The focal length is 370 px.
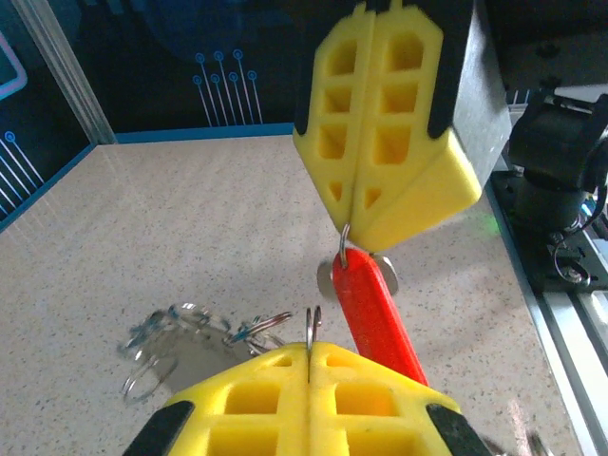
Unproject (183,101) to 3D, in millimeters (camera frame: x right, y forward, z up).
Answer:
(-241, 737, 253)

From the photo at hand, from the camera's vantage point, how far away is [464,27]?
3.31 inches

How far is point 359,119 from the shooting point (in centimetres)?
10.1

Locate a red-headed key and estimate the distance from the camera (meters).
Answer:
(379,318), 0.098 meters

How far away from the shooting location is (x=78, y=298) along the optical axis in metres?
0.43

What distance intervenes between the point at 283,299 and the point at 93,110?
2.093ft

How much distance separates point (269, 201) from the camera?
529 mm

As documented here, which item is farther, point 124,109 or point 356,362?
point 124,109

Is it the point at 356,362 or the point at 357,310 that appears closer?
the point at 356,362

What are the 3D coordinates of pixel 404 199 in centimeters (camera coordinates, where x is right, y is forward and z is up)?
(2.6, 9.7, 0.7)

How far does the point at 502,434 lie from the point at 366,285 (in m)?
0.26

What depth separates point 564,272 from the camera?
1.180 feet

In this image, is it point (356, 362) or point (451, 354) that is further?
point (451, 354)

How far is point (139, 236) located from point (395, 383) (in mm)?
503

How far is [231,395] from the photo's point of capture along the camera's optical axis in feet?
0.23

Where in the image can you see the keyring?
(313,328)

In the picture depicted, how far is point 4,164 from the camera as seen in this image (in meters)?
0.61

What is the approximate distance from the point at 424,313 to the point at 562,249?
0.17m

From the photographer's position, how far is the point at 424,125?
0.09m
